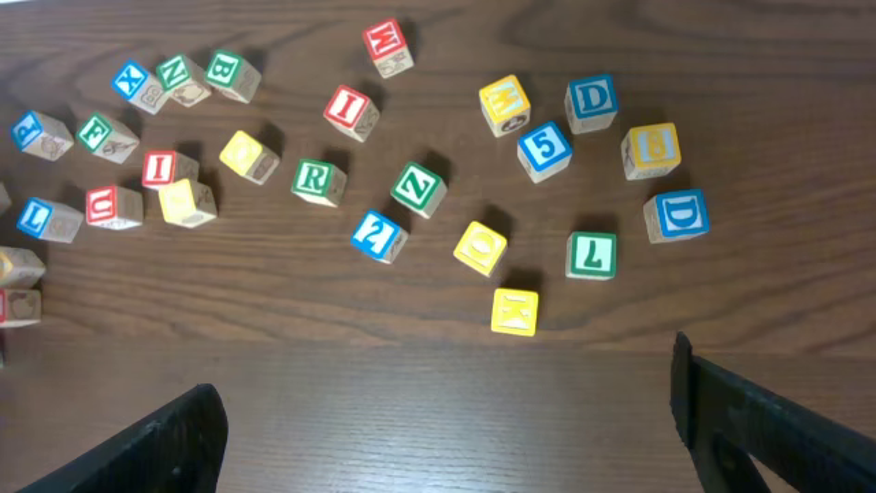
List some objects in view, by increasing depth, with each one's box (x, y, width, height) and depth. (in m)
blue letter block: [645, 189, 65, 53]; 0.301 m
yellow letter block: [491, 289, 47, 48]; 0.310 m
yellow letter block: [621, 123, 61, 56]; 0.311 m
blue letter block: [565, 75, 54, 59]; 0.321 m
yellow letter block: [453, 222, 53, 55]; 0.321 m
yellow letter block: [479, 75, 52, 62]; 0.333 m
yellow letter block: [220, 131, 59, 54]; 0.364 m
yellow letter block: [159, 179, 59, 50]; 0.368 m
blue letter block: [112, 60, 58, 55]; 0.394 m
blue letter block: [18, 199, 37, 39]; 0.394 m
blue letter block: [11, 111, 33, 40]; 0.409 m

